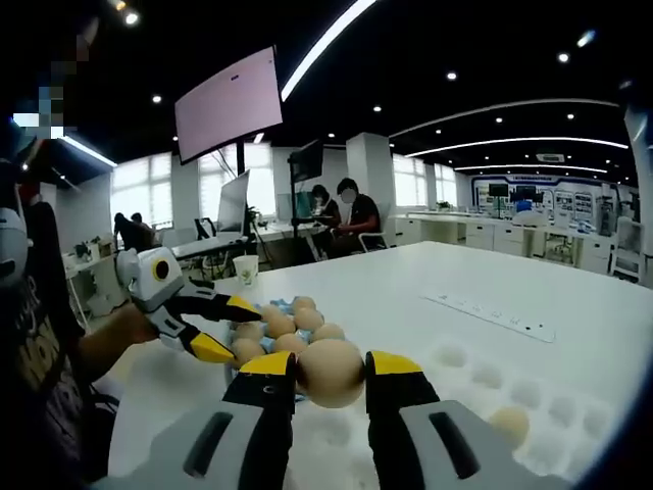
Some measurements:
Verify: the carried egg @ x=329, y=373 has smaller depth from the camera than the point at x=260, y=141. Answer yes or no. yes
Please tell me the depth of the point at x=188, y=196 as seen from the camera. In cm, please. Looks like 375.5 cm.
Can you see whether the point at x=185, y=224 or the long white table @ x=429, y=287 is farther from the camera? The farther one is the point at x=185, y=224.
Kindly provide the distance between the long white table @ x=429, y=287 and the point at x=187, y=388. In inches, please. My estimate is 20.5 in.
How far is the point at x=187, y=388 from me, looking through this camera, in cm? Its depth is about 18.7 cm.
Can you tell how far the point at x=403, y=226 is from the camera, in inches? About 131.0 in from the camera.
